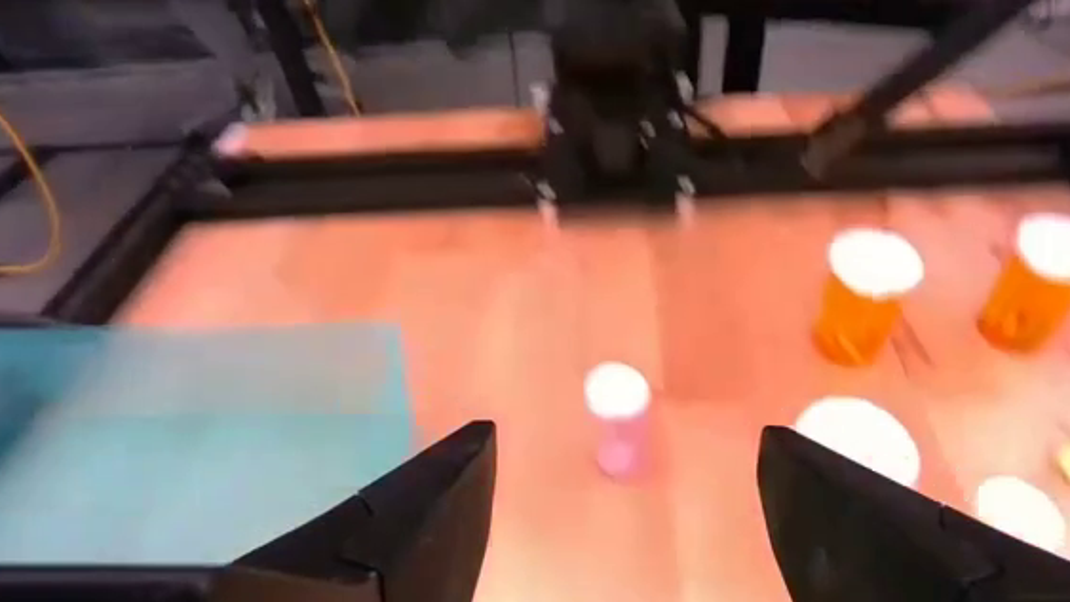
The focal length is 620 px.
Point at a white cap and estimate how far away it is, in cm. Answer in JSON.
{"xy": [875, 257], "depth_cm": 33.1}
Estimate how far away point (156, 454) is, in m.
0.351
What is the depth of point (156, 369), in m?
0.343
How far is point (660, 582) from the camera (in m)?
0.282
